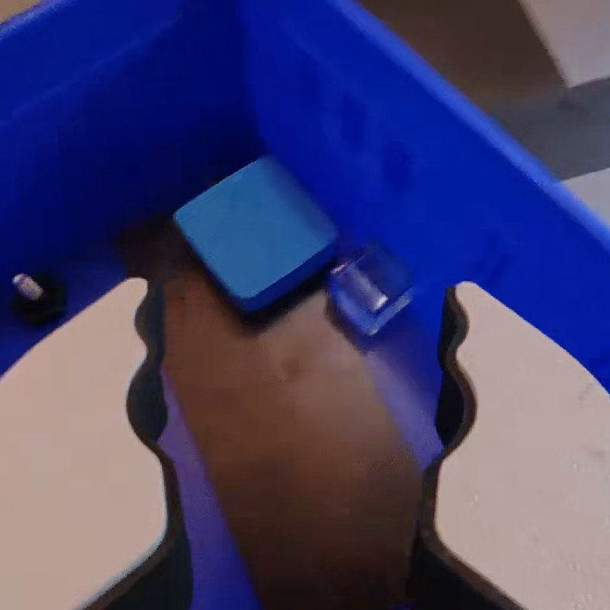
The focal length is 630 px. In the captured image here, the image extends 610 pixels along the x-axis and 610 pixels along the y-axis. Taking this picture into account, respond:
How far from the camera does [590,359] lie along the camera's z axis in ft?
0.62

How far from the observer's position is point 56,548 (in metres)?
0.07

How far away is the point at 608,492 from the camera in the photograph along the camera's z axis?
0.255ft

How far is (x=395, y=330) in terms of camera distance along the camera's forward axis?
0.26 metres

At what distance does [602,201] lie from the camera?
28.4 centimetres

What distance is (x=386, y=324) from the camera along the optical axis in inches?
10.31

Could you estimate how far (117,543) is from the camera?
0.07m
